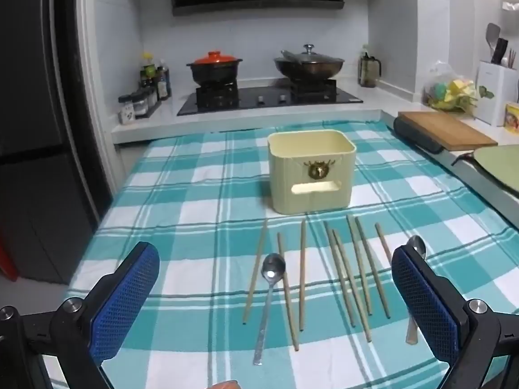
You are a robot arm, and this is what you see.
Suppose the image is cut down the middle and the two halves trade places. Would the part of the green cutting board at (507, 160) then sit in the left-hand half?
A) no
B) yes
B) yes
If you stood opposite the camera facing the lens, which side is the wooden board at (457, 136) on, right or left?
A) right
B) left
B) left
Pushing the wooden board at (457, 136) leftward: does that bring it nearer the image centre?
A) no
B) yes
B) yes
